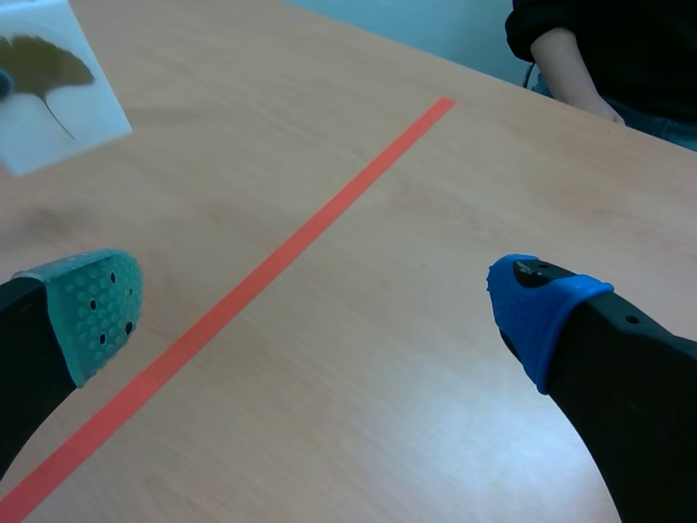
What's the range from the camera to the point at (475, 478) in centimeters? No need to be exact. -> 28cm.
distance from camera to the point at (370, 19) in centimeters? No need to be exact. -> 101cm.
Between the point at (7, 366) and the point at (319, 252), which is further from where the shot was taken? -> The point at (319, 252).
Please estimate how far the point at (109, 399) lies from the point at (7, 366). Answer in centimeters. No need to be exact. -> 26cm.
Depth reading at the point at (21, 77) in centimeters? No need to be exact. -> 27cm.
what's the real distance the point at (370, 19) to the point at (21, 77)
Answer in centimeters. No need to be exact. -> 91cm.
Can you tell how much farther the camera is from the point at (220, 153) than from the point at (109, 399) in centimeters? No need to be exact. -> 17cm.
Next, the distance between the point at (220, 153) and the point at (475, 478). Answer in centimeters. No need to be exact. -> 39cm.
